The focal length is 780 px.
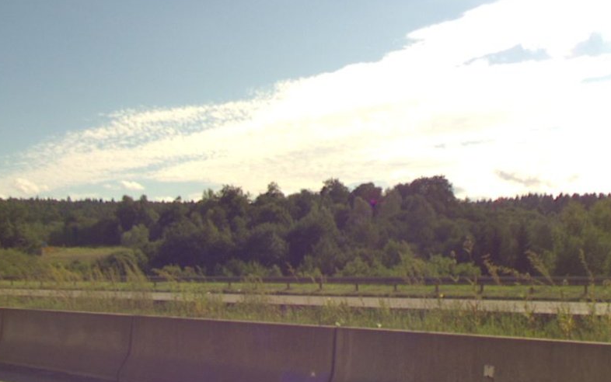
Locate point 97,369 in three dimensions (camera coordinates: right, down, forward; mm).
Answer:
(-2767, 2316, 10227)

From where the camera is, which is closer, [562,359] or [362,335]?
[562,359]

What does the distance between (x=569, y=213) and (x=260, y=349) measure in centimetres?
7555

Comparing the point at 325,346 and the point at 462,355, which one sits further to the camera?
the point at 325,346

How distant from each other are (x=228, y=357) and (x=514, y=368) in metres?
3.53

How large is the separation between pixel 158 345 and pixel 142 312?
1975mm

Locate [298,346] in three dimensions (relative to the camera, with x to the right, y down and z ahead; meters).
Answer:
(-0.07, 1.61, 8.09)

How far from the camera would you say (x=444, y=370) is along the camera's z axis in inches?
271

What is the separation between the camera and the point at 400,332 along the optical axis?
7605mm

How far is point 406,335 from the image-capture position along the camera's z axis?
7174mm

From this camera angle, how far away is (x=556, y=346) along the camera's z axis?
6210 millimetres

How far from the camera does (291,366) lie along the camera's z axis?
26.6ft

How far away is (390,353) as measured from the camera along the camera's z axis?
287 inches

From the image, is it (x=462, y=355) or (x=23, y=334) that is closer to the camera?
(x=462, y=355)

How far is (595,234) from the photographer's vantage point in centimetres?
7342

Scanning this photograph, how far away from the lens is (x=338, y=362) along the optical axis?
303 inches

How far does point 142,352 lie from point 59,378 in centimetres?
168

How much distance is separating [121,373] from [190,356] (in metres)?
1.23

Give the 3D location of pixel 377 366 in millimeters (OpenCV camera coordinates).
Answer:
(697, 1652, 7369)

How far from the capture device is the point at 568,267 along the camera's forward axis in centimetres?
7246

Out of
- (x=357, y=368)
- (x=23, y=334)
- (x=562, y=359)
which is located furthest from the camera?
(x=23, y=334)

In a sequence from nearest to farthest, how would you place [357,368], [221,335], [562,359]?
[562,359] → [357,368] → [221,335]

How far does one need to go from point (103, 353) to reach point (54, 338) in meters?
1.28
